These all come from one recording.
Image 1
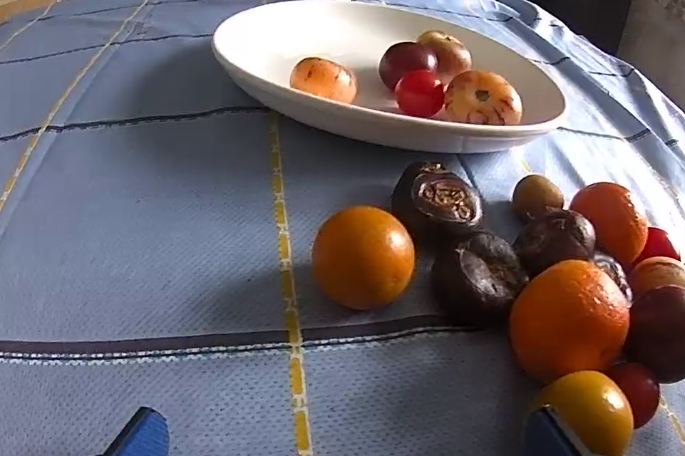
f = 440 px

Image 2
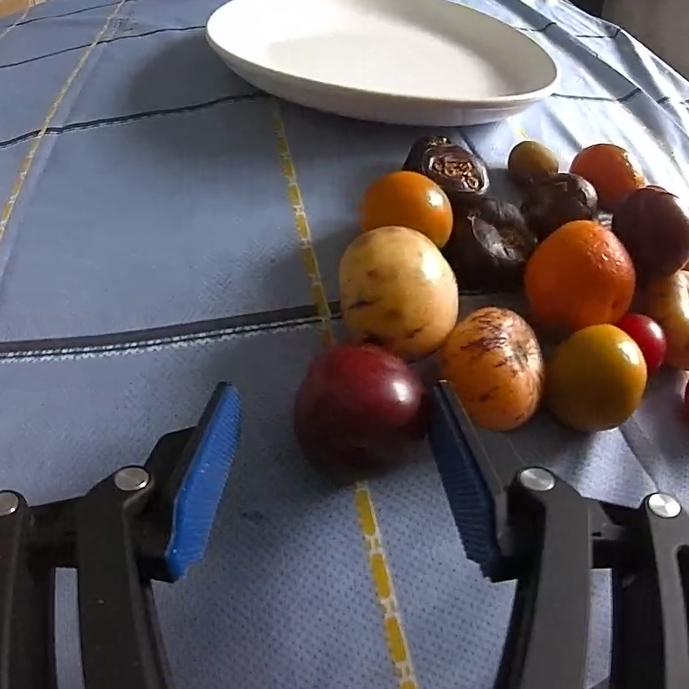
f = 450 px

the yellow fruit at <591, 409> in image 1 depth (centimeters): 11
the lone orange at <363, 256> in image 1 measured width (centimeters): 4
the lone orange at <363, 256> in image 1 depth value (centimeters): 15
